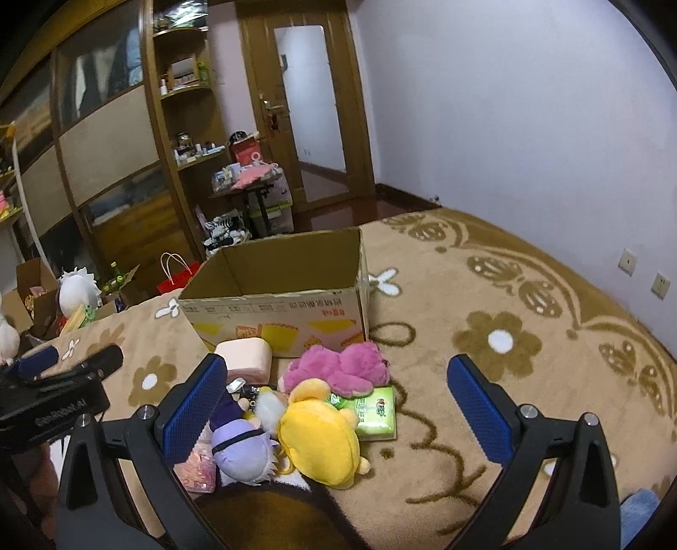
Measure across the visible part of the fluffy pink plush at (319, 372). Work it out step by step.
Real span ≈ 11.3 cm
Edge pixels: (282, 375), (388, 367)
Span in the image = sqrt((388 - 282)^2 + (375 - 367)^2) = 106 px
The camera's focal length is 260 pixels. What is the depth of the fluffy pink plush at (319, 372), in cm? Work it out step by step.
Distance from the camera = focal length * real span / span in the image = 260 * 11.3 / 106 = 27.7 cm
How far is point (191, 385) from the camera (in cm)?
7.9
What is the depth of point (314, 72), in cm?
159.1
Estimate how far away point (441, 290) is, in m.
0.385
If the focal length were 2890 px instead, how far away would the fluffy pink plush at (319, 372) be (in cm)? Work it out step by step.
Distance from the camera = focal length * real span / span in the image = 2890 * 11.3 / 106 = 308.1 cm
